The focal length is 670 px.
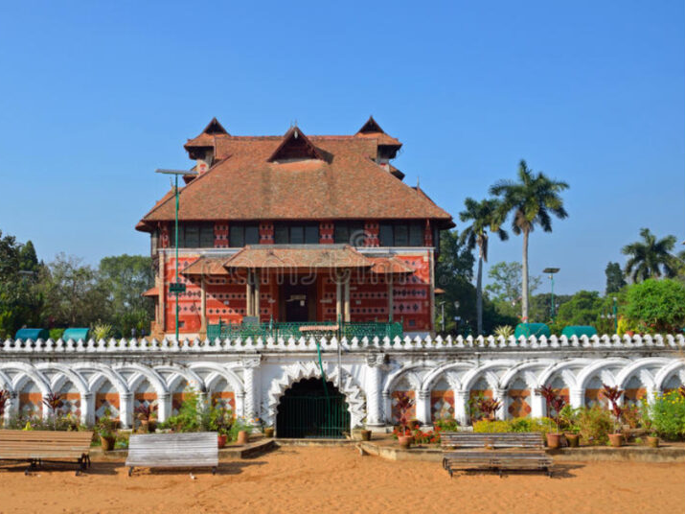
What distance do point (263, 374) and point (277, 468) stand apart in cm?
435

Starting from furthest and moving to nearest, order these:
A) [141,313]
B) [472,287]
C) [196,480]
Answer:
[472,287] → [141,313] → [196,480]

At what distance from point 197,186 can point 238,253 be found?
6.10 metres

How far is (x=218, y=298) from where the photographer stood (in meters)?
31.1

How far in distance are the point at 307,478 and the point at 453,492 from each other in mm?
3205

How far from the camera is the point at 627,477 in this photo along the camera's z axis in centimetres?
1518

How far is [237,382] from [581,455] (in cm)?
944

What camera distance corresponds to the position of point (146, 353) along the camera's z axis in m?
19.5

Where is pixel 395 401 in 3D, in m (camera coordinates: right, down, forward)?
(1.55, 4.27, 19.91)

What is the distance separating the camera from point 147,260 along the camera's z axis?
74298 millimetres

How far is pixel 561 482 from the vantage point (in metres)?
14.5

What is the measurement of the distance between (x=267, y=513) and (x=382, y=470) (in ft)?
13.9

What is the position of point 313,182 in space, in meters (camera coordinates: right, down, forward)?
(-1.45, -3.72, 33.35)

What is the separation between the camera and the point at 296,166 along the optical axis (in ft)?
114

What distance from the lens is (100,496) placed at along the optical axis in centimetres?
1285

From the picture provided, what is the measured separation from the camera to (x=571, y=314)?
7636cm

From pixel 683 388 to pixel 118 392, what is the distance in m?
16.4

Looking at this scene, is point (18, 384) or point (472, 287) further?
point (472, 287)

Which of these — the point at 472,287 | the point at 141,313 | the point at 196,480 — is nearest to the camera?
the point at 196,480

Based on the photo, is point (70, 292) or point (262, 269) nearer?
point (262, 269)

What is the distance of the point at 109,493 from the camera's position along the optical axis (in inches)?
515

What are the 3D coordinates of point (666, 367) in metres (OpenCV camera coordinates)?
(9.55, 3.27, 20.37)

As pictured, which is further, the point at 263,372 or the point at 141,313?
the point at 141,313
